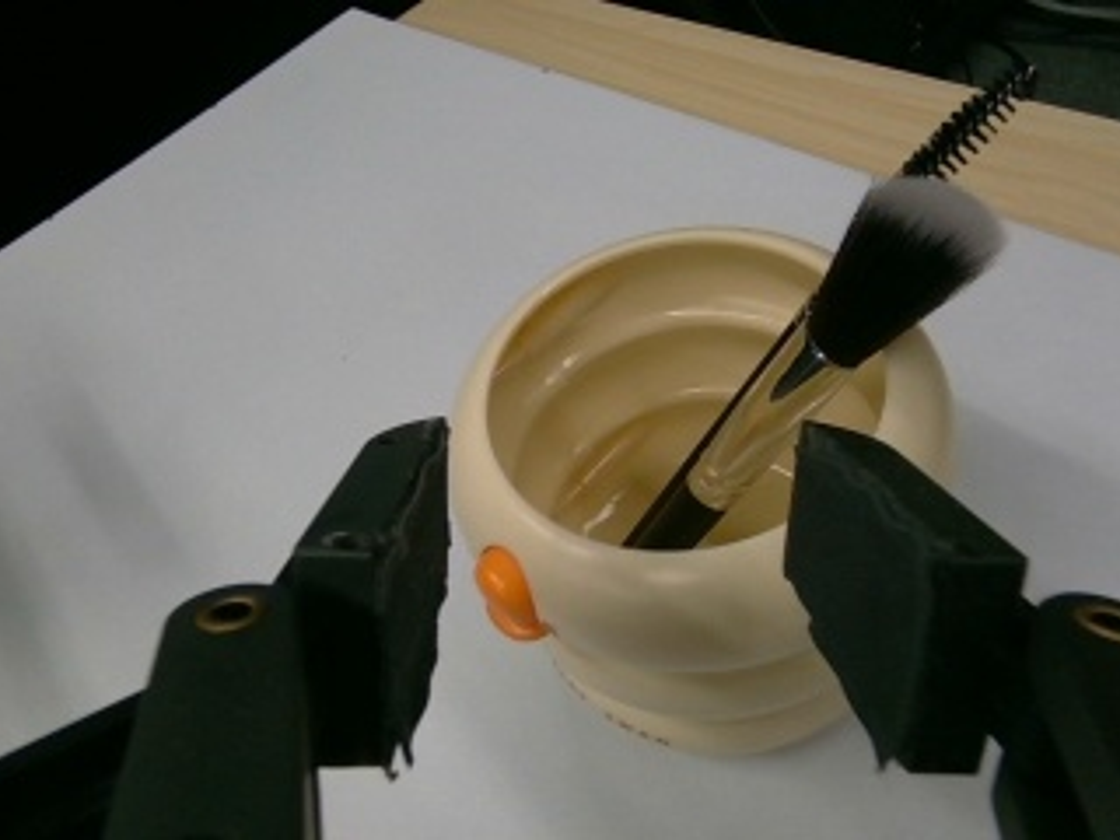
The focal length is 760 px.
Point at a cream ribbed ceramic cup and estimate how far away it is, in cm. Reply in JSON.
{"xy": [610, 369], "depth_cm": 20.6}
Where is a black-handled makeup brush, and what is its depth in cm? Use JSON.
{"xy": [925, 236], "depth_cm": 12.0}
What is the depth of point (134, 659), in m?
0.268
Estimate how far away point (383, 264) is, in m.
0.360
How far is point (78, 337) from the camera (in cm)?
39.2
